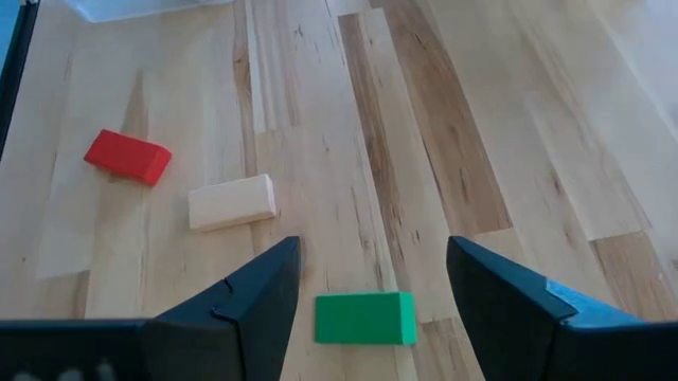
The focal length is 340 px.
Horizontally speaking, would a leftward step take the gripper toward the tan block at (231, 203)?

Yes.

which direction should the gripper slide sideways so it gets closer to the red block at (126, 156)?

Left.

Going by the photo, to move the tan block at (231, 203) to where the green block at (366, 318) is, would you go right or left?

Right.

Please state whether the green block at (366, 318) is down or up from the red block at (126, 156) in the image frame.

Down.

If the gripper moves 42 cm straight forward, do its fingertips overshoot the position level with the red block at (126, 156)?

Yes.

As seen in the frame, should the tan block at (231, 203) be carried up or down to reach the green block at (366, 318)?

Down.

